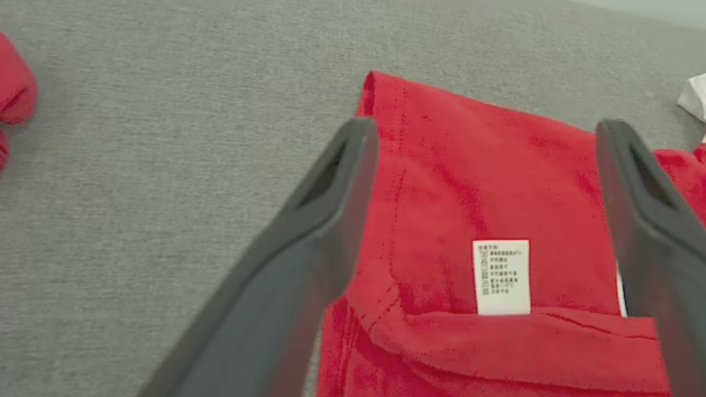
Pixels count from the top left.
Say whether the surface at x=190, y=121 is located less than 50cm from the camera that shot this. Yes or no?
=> yes
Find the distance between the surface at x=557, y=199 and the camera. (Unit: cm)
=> around 29.0cm
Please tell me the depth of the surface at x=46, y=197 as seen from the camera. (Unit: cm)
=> around 25.2cm
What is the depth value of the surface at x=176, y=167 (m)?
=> around 0.270m
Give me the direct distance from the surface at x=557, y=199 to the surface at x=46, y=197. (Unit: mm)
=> around 237mm
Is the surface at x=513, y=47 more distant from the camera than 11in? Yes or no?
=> yes
